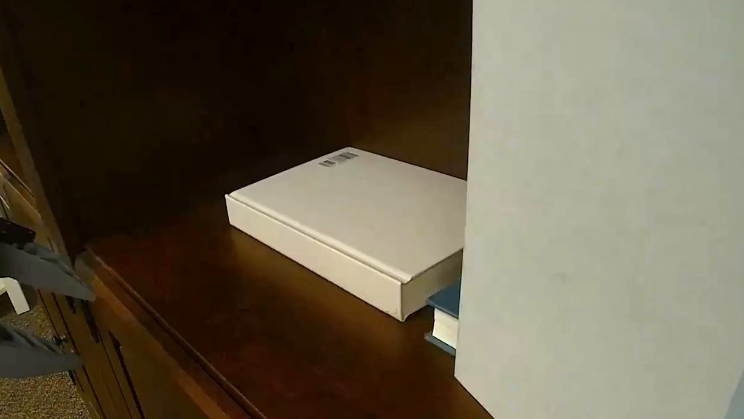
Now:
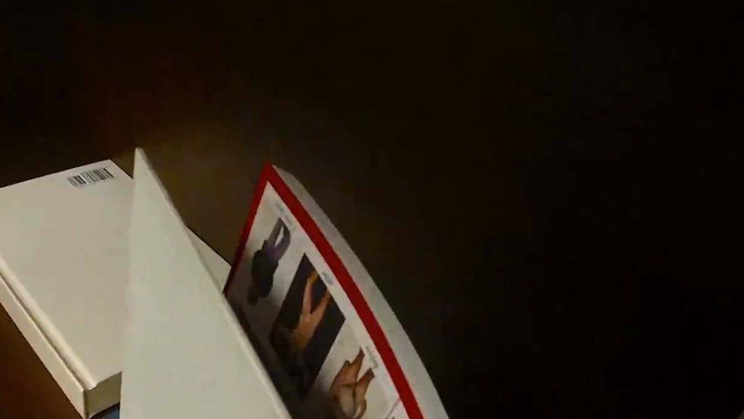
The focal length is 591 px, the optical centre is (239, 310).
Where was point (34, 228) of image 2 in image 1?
[305, 196]
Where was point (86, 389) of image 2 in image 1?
[402, 284]
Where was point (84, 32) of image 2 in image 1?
[310, 40]
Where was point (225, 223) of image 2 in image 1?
hidden
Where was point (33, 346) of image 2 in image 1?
[332, 279]
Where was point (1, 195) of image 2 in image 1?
[266, 183]
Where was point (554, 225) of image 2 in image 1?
out of view
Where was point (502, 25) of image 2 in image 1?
out of view
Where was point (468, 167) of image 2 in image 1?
out of view
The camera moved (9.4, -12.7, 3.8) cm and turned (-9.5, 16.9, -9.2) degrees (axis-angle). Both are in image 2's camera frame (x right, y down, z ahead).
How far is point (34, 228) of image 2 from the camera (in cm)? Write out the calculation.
In image 1: (305, 196)
Lens distortion: small
Corrected for the turn = (305, 196) rotated by (9.5, -16.9, 9.2) degrees = (155, 87)
Shift in y = 87 - 228 = -141 px
Pixels from centre = 87 - 310 = -223 px
Depth = (focal length · move down - pixels from centre · move ahead) / shift = (591 · (-12.7) - (-223) · 3.8) / (-141) = (-7505.7 - (-847.4)) / (-141) = -6658.3 / (-141) = 47.2 cm
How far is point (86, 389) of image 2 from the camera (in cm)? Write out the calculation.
In image 1: (402, 284)
Lens distortion: small
Corrected for the turn = (402, 284) rotated by (9.5, -16.9, 9.2) degrees = (235, 199)
Shift in y = 199 - 389 = -190 px
Pixels from centre = 199 - 310 = -111 px
Depth = (focal length · move down - pixels from centre · move ahead) / shift = (591 · (-12.7) - (-111) · 3.8) / (-190) = (-7505.7 - (-421.8)) / (-190) = -7083.9 / (-190) = 37.3 cm
